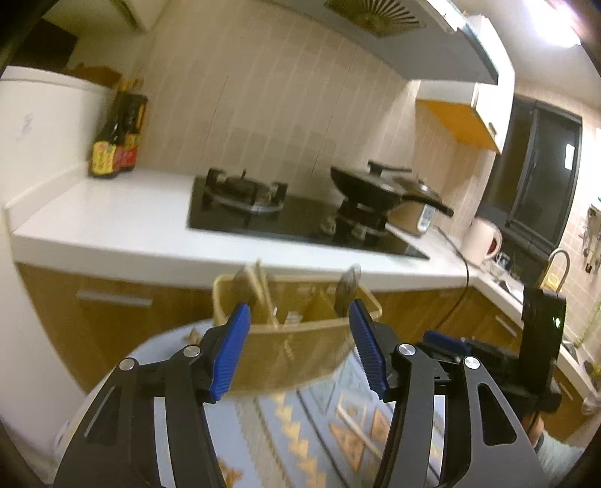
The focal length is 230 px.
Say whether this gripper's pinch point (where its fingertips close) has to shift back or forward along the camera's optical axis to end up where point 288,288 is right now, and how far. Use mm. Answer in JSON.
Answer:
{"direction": "forward", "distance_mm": 134}

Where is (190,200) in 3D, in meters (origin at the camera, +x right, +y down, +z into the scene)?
(-0.243, -0.108, 0.465)

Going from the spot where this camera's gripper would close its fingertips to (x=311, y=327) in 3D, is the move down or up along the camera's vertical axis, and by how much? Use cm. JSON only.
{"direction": "down", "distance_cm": 3.7}

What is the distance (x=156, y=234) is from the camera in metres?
0.299

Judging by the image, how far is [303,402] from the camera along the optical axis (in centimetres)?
25.9

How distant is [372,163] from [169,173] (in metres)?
0.673

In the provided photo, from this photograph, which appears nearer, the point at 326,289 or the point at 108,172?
the point at 326,289

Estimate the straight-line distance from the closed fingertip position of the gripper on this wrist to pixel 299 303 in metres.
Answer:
0.156

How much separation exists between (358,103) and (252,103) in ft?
1.482

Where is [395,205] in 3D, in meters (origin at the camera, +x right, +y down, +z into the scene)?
(0.296, -0.137, 0.667)

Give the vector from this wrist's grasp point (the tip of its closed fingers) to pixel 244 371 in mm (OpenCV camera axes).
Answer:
(-58, 93, 83)

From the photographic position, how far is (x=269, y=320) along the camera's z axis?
20.6 centimetres

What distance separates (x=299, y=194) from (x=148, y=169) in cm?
60.4

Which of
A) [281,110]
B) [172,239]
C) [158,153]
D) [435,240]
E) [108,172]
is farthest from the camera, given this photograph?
[435,240]

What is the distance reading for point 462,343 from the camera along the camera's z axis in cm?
19.1

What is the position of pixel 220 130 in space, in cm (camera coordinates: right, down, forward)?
(-27.8, -41.6, 69.8)

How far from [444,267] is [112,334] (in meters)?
0.928

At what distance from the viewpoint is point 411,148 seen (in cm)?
104.2

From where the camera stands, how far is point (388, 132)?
94.8 cm

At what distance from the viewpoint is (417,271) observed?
53.7 centimetres

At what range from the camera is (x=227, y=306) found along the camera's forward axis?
22.5 centimetres

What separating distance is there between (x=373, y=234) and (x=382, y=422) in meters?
0.546

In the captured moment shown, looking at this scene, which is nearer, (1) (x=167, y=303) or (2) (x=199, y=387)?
(2) (x=199, y=387)

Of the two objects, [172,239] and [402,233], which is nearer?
[172,239]

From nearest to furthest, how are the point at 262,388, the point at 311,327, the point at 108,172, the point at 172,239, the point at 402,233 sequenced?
the point at 311,327 → the point at 262,388 → the point at 172,239 → the point at 108,172 → the point at 402,233

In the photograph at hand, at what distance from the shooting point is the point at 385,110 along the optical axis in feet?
2.900

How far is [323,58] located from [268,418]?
3.473 feet
